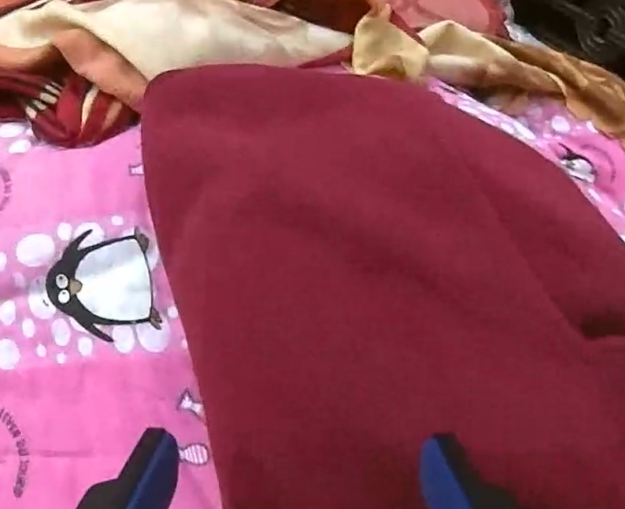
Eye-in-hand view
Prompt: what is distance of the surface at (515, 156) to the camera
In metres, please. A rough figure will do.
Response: 0.20

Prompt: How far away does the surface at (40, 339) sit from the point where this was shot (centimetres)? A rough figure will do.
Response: 19

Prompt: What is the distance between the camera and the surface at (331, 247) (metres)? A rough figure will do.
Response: 0.17

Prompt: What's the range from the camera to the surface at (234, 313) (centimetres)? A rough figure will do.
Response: 16

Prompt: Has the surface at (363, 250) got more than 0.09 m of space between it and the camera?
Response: yep

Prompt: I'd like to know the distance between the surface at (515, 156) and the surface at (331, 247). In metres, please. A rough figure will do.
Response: 0.10

